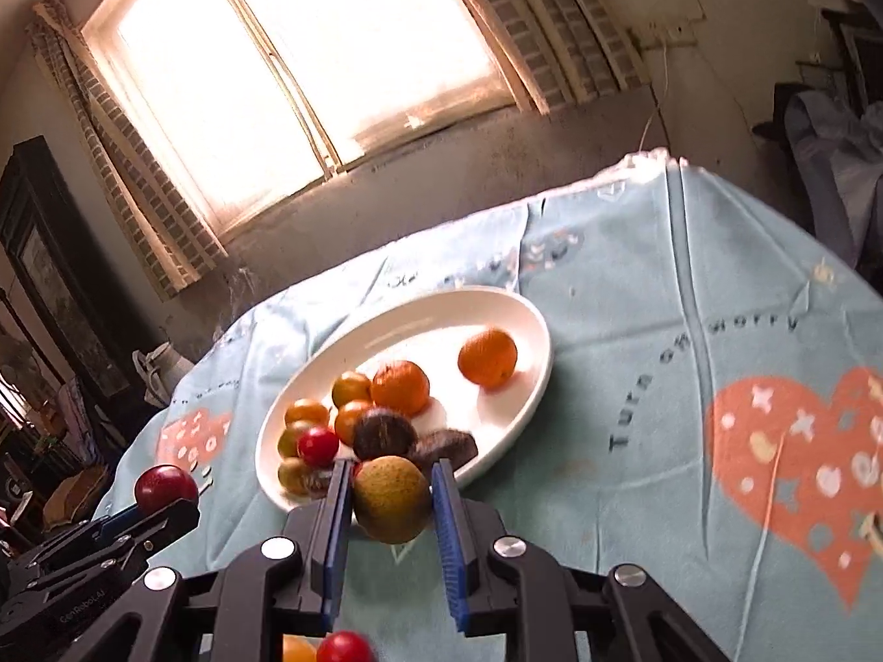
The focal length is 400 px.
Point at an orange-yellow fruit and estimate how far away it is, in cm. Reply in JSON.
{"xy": [489, 354], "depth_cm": 26.8}
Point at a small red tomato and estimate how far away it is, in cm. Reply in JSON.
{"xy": [344, 652], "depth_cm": 16.3}
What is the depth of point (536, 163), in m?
0.903
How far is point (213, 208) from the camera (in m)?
1.181
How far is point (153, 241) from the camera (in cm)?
102.3
